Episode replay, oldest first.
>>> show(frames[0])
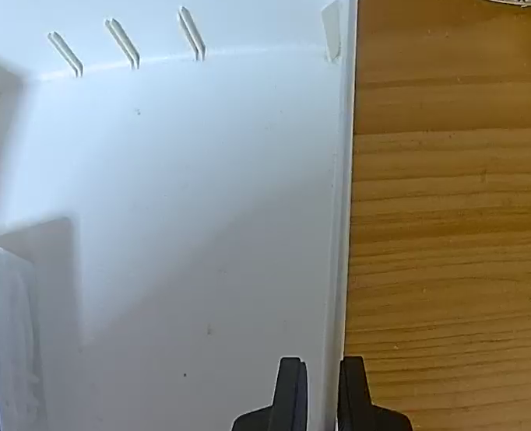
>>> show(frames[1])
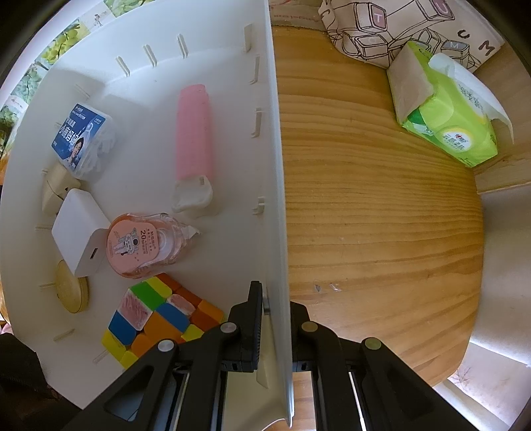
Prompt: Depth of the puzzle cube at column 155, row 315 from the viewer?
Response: The depth is 3.9 inches.

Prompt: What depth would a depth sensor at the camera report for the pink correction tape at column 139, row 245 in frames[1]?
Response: The pink correction tape at column 139, row 245 in frames[1] sits about 4.9 inches away.

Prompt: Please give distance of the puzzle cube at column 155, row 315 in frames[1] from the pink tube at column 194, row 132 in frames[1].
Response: Looks like 4.8 inches.

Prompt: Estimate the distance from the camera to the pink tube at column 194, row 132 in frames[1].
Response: I'd say 4.9 inches.

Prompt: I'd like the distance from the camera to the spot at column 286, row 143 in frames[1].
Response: That's 6.2 inches.

